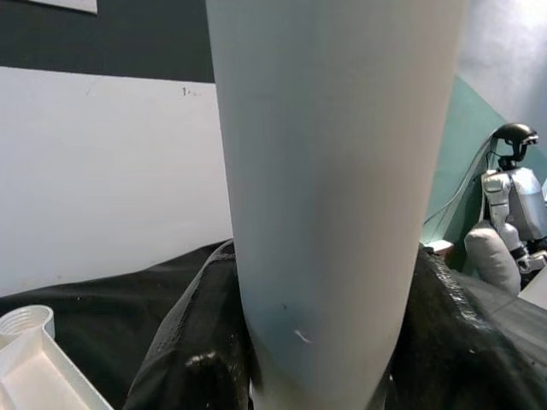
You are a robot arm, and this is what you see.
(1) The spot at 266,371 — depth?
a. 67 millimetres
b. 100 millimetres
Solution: a
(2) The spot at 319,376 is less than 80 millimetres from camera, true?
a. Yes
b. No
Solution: a
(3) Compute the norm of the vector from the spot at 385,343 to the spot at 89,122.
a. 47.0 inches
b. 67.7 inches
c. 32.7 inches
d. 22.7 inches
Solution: d
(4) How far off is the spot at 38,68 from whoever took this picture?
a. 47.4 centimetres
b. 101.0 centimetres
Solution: a
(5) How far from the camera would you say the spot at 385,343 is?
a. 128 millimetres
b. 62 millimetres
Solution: b
